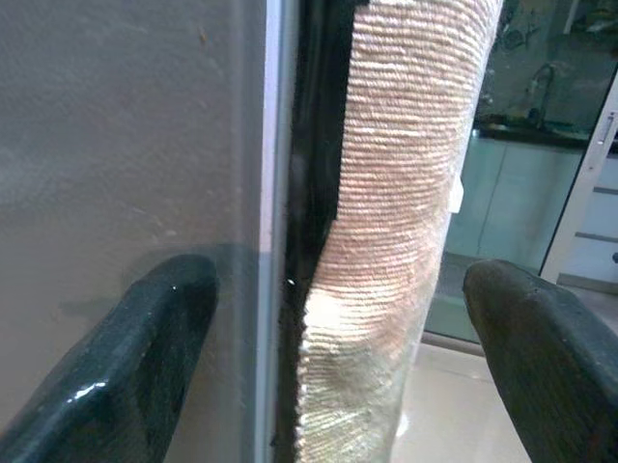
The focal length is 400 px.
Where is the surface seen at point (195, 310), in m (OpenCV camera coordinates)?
(-0.025, 0.017, 0.087)

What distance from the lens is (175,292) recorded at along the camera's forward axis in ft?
0.264

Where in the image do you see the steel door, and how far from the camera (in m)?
(126, 135), 0.090 m

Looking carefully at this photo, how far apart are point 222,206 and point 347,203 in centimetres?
2.9

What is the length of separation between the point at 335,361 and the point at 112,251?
2.36 inches

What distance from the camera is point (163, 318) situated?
72mm

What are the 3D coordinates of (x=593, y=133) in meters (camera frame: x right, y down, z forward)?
(0.749, -0.261, 1.032)

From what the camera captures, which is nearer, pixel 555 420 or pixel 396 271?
pixel 555 420

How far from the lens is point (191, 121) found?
87 millimetres

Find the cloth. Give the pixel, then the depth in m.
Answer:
[397,192], 0.084 m

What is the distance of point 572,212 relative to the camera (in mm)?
1122

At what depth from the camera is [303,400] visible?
4.05 inches

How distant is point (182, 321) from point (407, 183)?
55 millimetres

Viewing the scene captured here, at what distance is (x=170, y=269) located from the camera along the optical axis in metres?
0.090

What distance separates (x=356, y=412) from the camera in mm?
107

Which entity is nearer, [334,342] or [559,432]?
[559,432]

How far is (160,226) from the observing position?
0.091 metres
